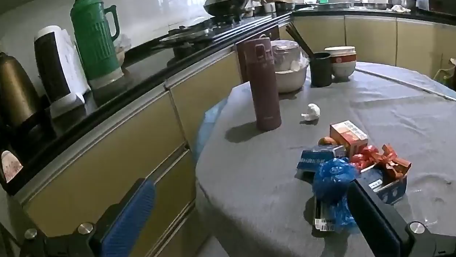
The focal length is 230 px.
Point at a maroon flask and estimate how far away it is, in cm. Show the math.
Location: (261, 84)
Opposite edges: (249, 86), (276, 82)
Size in the image = sqrt((276 - 249)**2 + (86 - 82)**2) = 27 px
Real size ~ 6.2 cm
Distance from the camera = focal length * real size / size in the image = 230 * 6.2 / 27 = 52.8 cm
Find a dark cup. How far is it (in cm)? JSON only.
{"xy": [320, 69], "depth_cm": 71.6}
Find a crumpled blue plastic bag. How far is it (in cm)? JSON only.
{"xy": [334, 179], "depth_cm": 29.1}
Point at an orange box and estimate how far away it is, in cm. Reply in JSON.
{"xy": [349, 135], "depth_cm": 41.2}
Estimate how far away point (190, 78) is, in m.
0.732
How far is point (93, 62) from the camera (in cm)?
57.3
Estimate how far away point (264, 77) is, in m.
0.499
